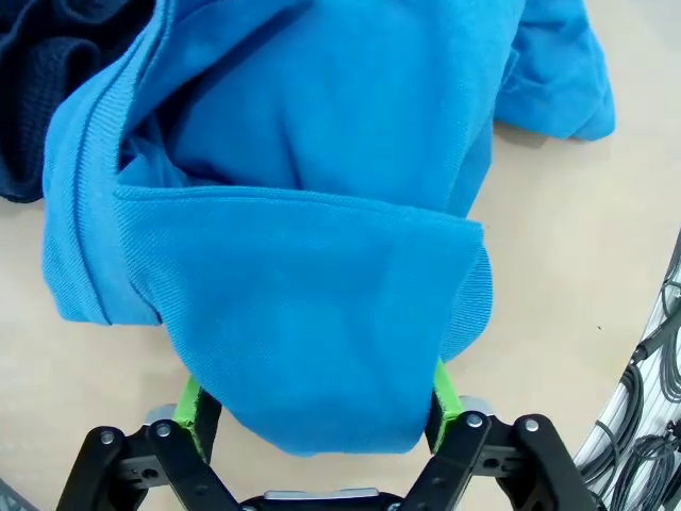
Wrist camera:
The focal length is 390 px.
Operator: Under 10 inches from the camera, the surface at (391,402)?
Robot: Yep.
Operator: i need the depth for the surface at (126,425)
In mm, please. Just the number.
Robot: 176
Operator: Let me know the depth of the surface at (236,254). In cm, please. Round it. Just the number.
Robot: 10
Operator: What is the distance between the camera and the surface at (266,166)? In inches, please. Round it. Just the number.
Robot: 5
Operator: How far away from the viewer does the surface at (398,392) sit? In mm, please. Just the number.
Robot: 117
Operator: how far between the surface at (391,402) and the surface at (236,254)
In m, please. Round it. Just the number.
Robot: 0.07
